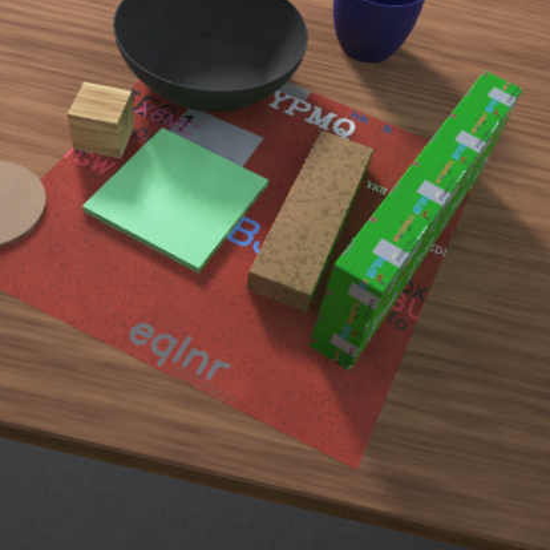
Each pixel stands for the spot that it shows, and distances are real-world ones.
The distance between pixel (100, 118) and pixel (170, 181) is 7.5 centimetres.
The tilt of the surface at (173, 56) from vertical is 90°.
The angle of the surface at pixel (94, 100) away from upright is 90°.
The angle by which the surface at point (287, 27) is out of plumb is 25°.
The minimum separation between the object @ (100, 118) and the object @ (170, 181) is 1.1 centimetres.
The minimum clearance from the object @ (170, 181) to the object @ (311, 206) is 2.4 centimetres.
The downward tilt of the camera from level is 56°.
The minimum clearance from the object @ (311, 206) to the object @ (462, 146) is 1.6 centimetres.
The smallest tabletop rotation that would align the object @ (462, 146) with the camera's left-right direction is 56°.
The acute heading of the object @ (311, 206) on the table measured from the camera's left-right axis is 69°.
